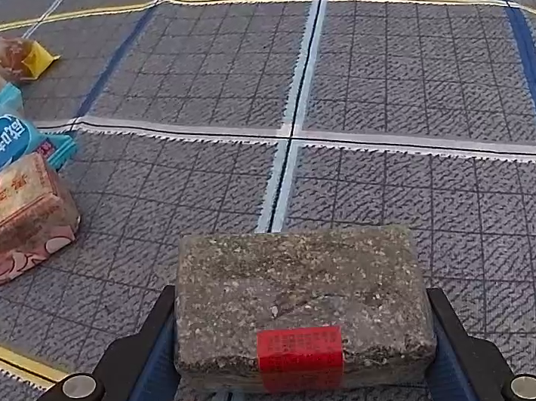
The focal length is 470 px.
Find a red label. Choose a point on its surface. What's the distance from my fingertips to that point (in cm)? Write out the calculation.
Where the fingertips would meet: at (305, 302), depth ≈ 12.9 cm
Red label: at (300, 360), depth ≈ 8.9 cm
Ahead = object depth − fingertip depth = 8.9 − 12.9 = -4.0 cm
Right of the fingertips ≈ -0.1 cm
Down from the fingertips ≈ 0.1 cm
Total distance = √(ahead² + right² + down²) = √((-4.0)² + (-0.1)² + 0.1²) = 4.0 cm
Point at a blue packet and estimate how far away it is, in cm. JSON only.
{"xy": [0, 136], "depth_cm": 16.3}
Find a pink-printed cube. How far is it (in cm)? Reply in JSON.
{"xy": [11, 222], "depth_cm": 13.5}
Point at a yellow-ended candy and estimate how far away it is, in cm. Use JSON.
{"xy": [7, 56], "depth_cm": 20.7}
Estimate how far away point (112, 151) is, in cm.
18.3
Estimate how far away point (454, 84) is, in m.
0.185
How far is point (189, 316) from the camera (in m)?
0.094
